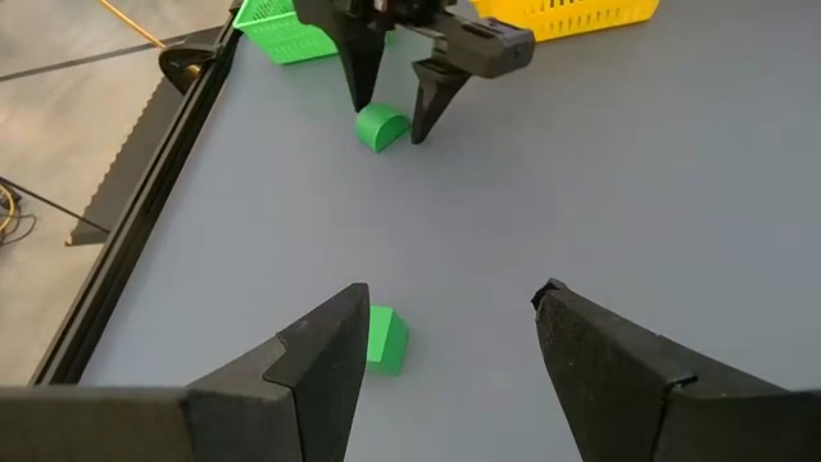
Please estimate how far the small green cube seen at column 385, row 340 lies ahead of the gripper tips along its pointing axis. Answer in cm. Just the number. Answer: 8.8
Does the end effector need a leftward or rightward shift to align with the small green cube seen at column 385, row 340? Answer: left
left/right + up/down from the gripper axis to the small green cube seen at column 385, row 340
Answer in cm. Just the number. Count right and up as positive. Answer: [-2.5, -7.0]
